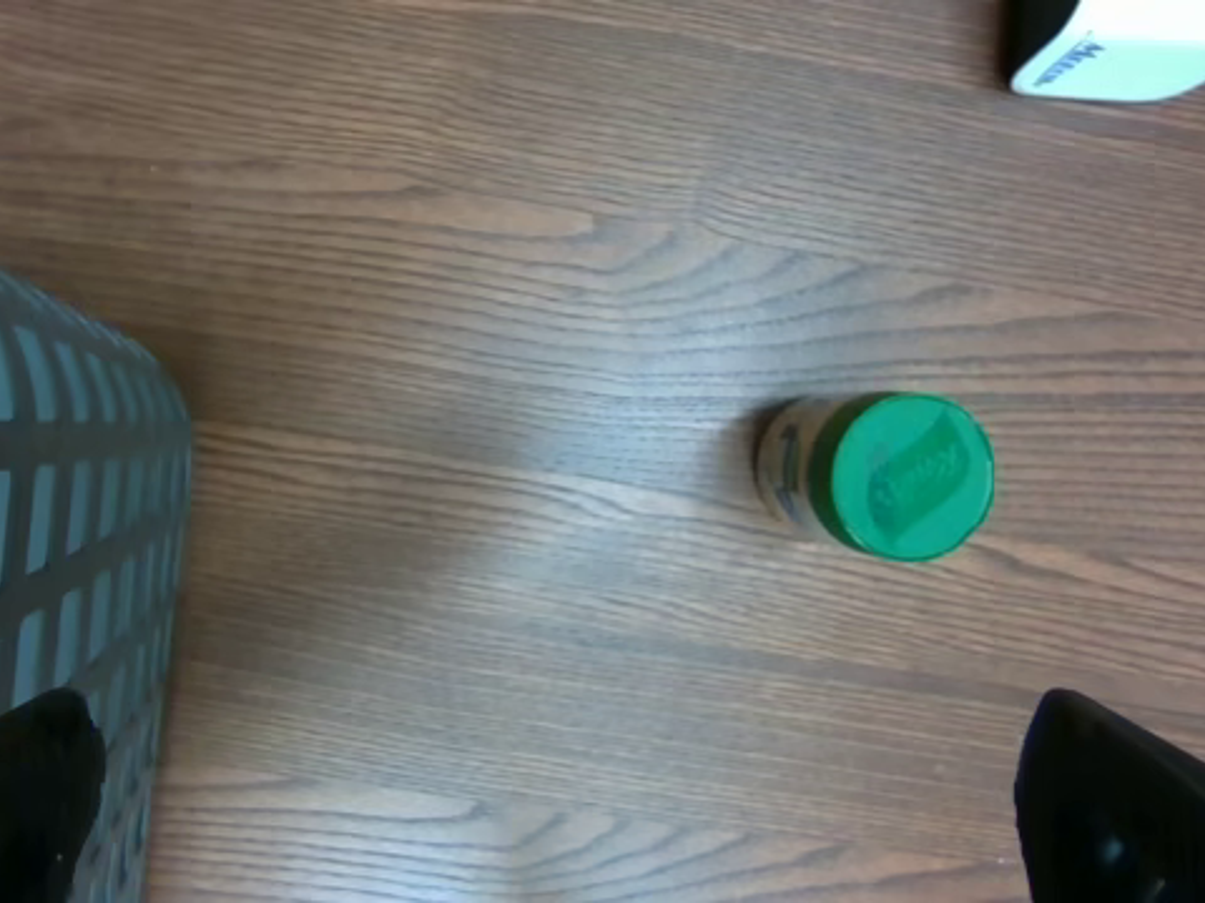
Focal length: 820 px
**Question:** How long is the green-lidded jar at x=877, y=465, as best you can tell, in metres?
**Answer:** About 0.093 m.

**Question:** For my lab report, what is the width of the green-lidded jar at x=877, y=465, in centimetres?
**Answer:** Maybe 6.1 cm.

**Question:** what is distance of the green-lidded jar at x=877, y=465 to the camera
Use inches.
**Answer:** About 12.1 in from the camera.

